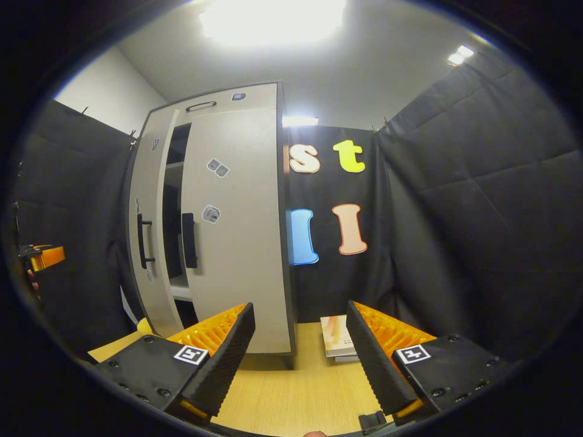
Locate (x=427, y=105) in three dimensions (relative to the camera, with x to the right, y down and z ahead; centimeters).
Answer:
(68.5, -66.5, 62.8)

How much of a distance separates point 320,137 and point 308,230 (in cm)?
72.3

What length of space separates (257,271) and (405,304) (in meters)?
0.92

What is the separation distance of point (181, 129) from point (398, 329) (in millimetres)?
809

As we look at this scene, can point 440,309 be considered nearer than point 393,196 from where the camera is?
Yes

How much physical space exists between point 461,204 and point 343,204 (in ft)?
2.06

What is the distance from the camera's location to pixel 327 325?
660 millimetres

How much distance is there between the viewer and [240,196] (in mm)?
456

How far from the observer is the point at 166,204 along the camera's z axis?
74.9 centimetres

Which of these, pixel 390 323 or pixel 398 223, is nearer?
pixel 390 323

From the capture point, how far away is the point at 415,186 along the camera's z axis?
0.83 meters

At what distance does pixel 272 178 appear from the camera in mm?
468

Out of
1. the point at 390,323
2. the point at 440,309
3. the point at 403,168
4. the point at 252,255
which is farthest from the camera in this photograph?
the point at 403,168

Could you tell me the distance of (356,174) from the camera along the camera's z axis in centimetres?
110.1

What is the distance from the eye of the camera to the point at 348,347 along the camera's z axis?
1.584 ft

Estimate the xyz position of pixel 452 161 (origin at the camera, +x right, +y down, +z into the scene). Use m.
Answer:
(0.679, -0.284, 0.566)

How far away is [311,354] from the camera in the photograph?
575 millimetres

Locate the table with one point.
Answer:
(299,383)
